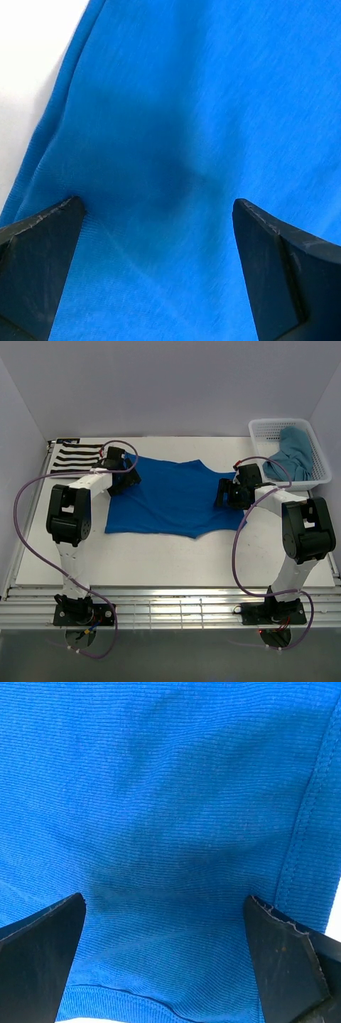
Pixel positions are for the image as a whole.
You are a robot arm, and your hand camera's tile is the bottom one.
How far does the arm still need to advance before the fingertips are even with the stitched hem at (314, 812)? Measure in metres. 0.016 m.
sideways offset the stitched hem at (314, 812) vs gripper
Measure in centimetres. Right by 6.4 cm.
